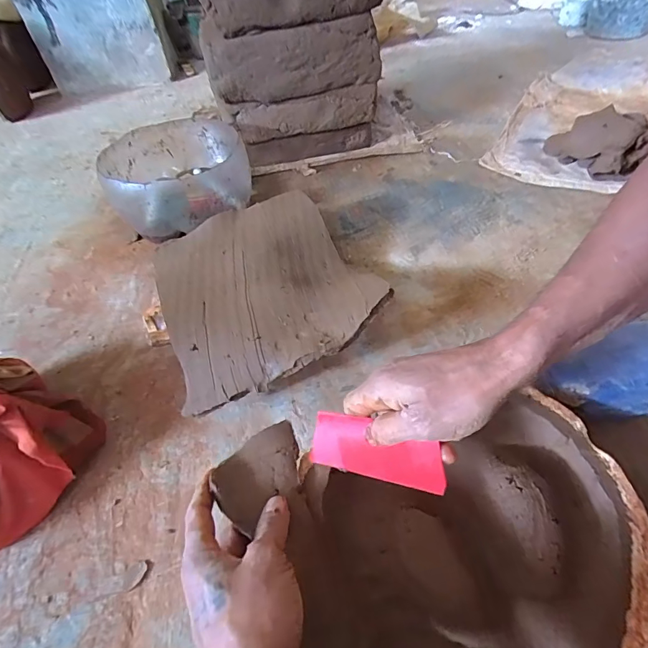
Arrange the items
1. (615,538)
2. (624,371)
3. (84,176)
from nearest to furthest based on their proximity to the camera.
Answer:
1. (615,538)
2. (624,371)
3. (84,176)

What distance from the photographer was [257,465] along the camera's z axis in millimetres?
341

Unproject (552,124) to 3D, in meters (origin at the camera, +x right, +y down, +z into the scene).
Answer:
(0.490, -0.428, 0.871)

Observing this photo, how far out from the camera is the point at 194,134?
2.506 feet

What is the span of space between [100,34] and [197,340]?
4.194ft

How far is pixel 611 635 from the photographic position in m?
0.281

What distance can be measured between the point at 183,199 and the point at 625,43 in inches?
52.85

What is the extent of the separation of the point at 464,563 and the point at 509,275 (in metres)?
0.418

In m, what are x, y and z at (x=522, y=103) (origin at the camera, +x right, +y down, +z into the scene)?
(0.465, -0.517, 0.952)

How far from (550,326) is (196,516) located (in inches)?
11.17

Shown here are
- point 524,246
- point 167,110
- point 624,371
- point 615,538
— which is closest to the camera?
point 615,538

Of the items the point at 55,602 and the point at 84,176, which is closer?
the point at 55,602

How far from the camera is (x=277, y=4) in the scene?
2.017 ft

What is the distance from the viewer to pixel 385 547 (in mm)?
320

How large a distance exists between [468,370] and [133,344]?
449 mm

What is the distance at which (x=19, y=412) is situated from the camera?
0.395 m

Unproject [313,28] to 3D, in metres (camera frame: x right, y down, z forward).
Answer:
(-0.017, -0.477, 0.656)

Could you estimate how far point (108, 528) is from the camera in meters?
0.401

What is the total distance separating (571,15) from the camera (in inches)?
50.46

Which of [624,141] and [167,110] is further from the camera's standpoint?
[167,110]

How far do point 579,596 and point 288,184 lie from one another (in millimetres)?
755

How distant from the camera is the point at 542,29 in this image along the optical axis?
4.211ft

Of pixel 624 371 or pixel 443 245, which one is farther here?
pixel 443 245
